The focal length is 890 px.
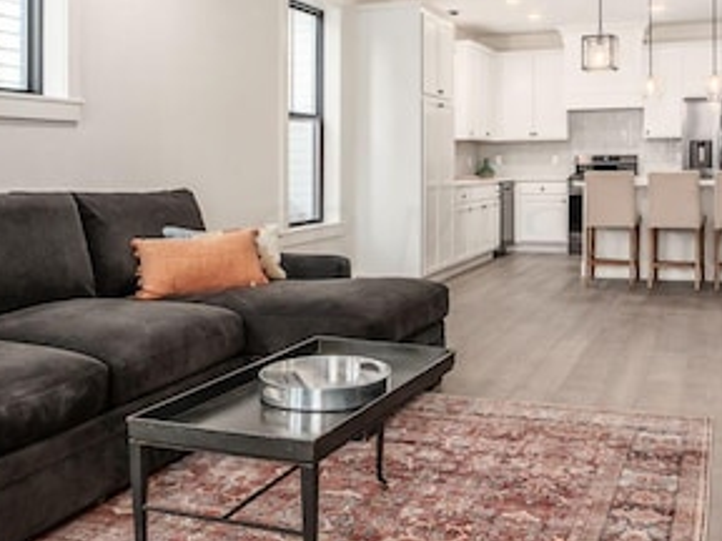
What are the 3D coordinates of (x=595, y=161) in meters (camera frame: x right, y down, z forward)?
(2.64, -1.23, 9.85)

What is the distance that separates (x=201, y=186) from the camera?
17.0ft

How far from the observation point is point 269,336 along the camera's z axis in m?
3.54

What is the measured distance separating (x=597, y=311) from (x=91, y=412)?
166 inches

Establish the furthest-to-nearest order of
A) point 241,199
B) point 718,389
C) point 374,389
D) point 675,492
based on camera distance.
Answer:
point 241,199 → point 718,389 → point 675,492 → point 374,389

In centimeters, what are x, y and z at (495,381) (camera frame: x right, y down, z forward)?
(64, 52, 422)

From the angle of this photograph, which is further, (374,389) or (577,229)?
(577,229)

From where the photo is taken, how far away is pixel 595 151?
1010 cm

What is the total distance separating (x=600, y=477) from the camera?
2.91 m

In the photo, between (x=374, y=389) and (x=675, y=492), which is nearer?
(x=374, y=389)

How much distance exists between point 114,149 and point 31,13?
73 cm

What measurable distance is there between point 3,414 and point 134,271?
1.66 metres

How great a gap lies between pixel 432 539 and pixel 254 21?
4.02 m

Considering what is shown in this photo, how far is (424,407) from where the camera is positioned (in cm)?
378

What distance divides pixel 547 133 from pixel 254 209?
5.27 m

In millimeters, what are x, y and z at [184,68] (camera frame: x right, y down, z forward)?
(-978, -1129, 5001)

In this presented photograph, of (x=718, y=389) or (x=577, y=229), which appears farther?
(x=577, y=229)

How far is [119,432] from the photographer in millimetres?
2778

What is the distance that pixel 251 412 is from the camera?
2.25 m

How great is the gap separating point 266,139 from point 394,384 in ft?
12.1

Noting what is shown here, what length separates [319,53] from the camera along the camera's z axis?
680 centimetres

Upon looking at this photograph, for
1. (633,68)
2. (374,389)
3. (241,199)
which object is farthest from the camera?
(633,68)

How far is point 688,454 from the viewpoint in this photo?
311 centimetres
